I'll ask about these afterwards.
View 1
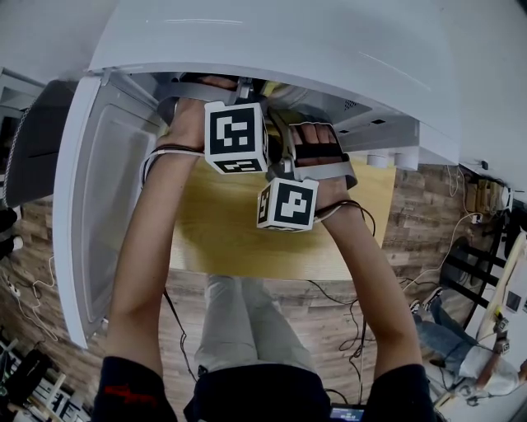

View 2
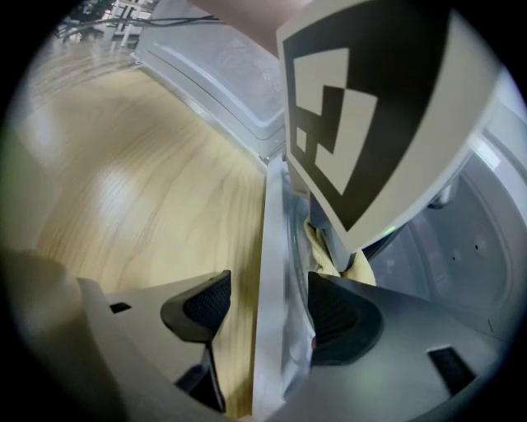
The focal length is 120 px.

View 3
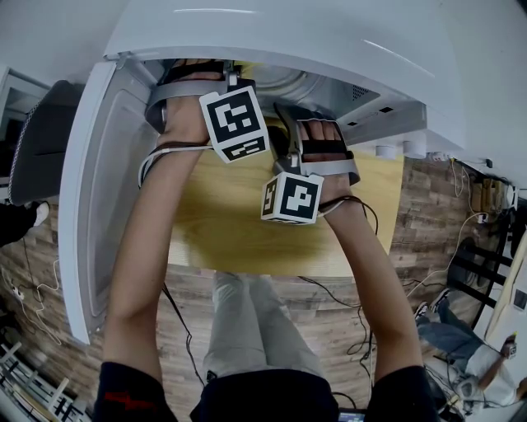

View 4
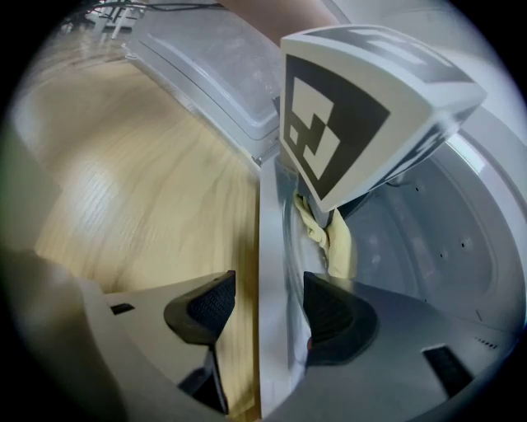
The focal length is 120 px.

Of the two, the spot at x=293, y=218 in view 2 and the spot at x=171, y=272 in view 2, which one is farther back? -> The spot at x=293, y=218 in view 2.
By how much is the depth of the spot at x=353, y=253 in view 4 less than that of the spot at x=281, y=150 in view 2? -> 5.2 centimetres.
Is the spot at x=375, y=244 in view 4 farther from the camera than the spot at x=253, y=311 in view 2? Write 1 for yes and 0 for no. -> 1
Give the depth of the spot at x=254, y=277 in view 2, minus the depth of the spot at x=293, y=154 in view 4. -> 6.0 centimetres.
